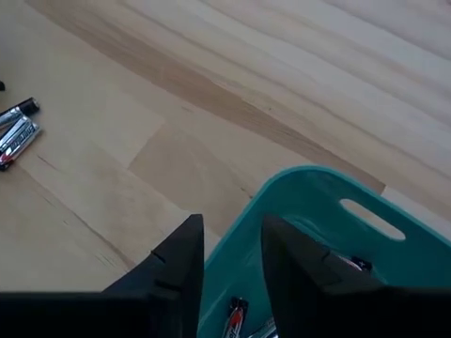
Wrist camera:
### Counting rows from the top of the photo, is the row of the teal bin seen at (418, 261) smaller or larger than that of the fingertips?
larger

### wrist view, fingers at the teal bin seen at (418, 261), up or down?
down

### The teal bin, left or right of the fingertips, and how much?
right: 9.6 centimetres

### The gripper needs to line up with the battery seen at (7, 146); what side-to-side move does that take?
left: 15.4 centimetres

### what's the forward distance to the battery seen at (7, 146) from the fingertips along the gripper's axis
12.2 centimetres

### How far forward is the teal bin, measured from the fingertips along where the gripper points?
2.7 centimetres

